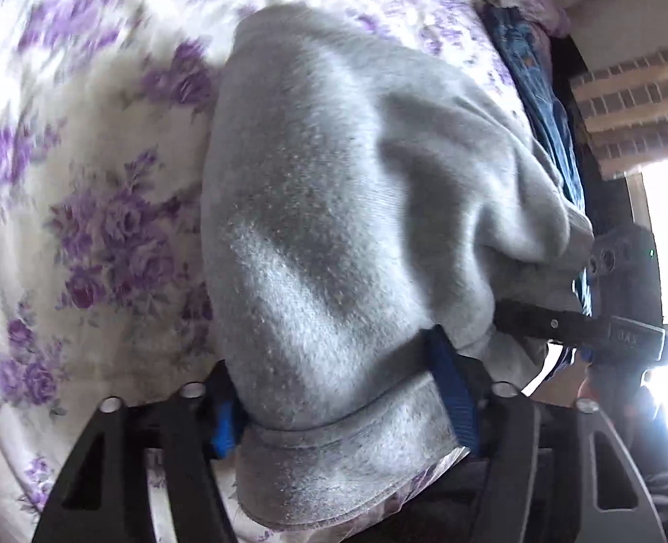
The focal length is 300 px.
From the grey sweatpants located at (x=345, y=209) to the spot at (x=596, y=342) it is 15 centimeters.
From the spot at (x=354, y=15) to the spot at (x=109, y=129) it is 21 centimeters.
From the spot at (x=442, y=466) to the spot at (x=369, y=321) it is 22 centimeters.
From the spot at (x=315, y=408) to the spot at (x=344, y=51) it is 13 centimeters.
The camera sees the spot at (x=596, y=342) at a depth of 11 centimeters.
Measured from the camera, the grey sweatpants located at (x=345, y=209) is 9 centimeters away.
The spot at (x=315, y=408) appears at a camera distance of 8 centimeters.
With the spot at (x=369, y=321) set to zero depth, the spot at (x=442, y=466) sits at 12 centimeters.
